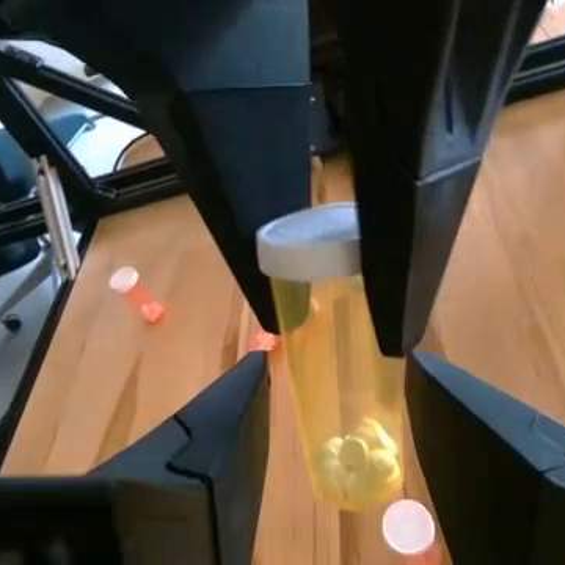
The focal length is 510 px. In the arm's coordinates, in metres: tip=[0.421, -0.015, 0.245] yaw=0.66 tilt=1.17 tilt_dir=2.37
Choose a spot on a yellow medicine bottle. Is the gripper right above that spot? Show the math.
Yellow medicine bottle: at (325, 391)
Where the gripper would land: (347, 370)
Gap right in the image ≈ -0.004 m
Gap up in the image ≈ -0.007 m
Image right, in the arm's axes = (cos(yaw), sin(yaw)) = (cos(0.66), sin(0.66)) = (0.790, 0.613)
Image up, in the arm's axes = (-sin(yaw), cos(yaw)) = (-0.613, 0.790)
Move = gap right × image right + gap up × image up = -0.004 × (0.790, 0.613) + (-0.007) × (-0.613, 0.790) = (0.001, -0.008) m
Target = tip + move = (0.421, -0.015) + (0.001, -0.008) = (0.422, -0.023) m
Length of the move = √(0.001² + (-0.008)²) = 0.008 m
Lined up (within 0.02 m)? 0.008 < 0.02, so yes
